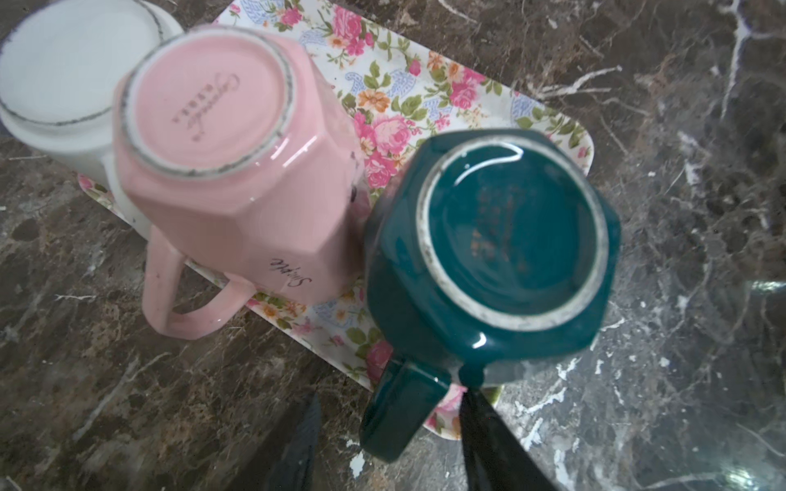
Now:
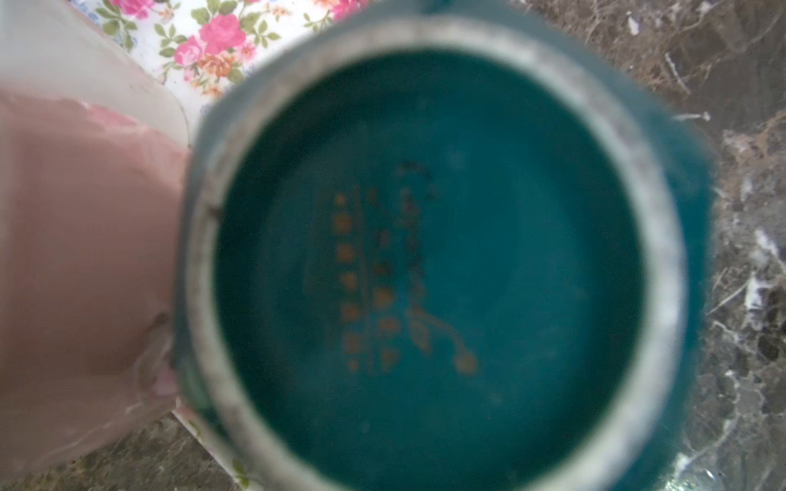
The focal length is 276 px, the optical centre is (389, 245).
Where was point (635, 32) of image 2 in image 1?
[555, 27]
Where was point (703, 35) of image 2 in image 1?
[600, 21]
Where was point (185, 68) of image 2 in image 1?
hidden
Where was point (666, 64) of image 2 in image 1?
[581, 41]
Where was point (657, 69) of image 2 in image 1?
[577, 46]
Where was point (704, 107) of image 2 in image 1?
[616, 63]
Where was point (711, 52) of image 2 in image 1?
[609, 29]
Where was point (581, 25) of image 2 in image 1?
[518, 29]
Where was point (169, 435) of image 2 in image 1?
[278, 369]
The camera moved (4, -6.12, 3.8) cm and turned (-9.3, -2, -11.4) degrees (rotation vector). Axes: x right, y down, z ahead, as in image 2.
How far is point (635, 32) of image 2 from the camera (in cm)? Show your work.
Match in image 1: (555, 27)
Lens distortion: small, but non-square pixels can throw off triangulation
Depth ≈ 16.8 cm
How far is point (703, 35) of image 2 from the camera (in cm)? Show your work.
Match in image 1: (600, 21)
Lens distortion: small, but non-square pixels can throw off triangulation
Depth ≈ 16.9 cm
